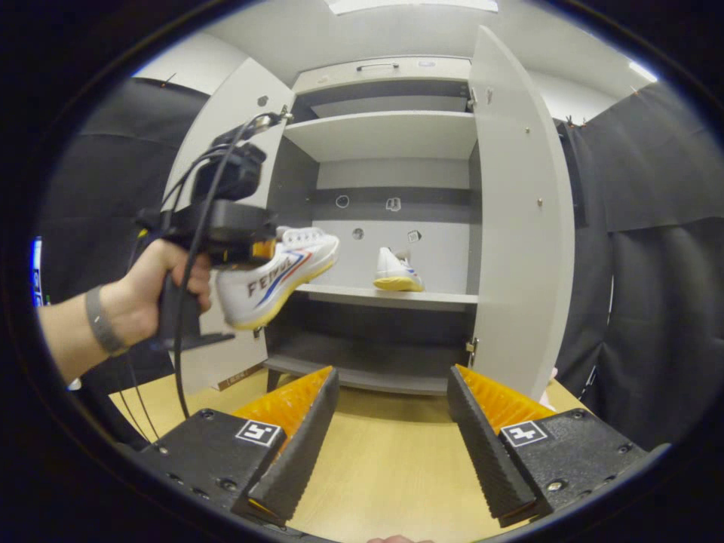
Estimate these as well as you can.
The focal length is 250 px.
What is the true 3D distance from point (429, 345) to point (332, 446)?
(A) 17.9 cm
(B) 39.4 cm
(C) 189.9 cm
(D) 86.5 cm
(B) 39.4 cm

Is point (240, 415) more in the foreground than point (345, 383)?
(A) Yes
(B) No
(A) Yes

Need depth of point (429, 345) from the camera.
(A) 60.9 cm
(B) 36.4 cm
(A) 60.9 cm

Which is closest to the camera between point (460, 385) and point (437, 256)?
(A) point (437, 256)
(B) point (460, 385)
(B) point (460, 385)

For this image, is point (434, 143) less than 100 cm away from the camera?
(A) No
(B) Yes
(B) Yes

Can you tell how far point (332, 446) is from the camera?
(A) 18.0 cm
(B) 34.1 cm
(B) 34.1 cm

Please determine how far apart point (437, 256) and point (434, 143) are.
(A) 139.4 cm
(B) 72.7 cm
(C) 37.9 cm
(D) 267.4 cm
(C) 37.9 cm

